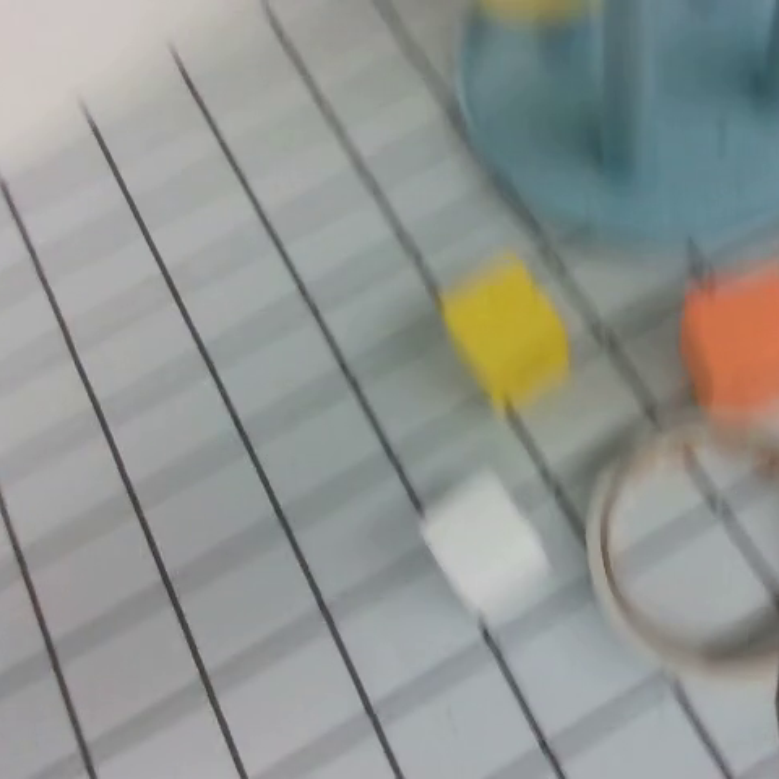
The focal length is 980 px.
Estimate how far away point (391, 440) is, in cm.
39.2
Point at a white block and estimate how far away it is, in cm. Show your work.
Pixel: (487, 547)
Edge pixels: (448, 494), (526, 604)
Size in the image = sqrt((526 - 448)**2 + (604 - 494)**2) = 135 px
True size ~ 5.0 cm
Distance from the camera = focal length * true size / size in the image = 980 * 5.0 / 135 = 36.3 cm
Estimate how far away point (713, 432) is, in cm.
36.0
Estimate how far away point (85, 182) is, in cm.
45.9
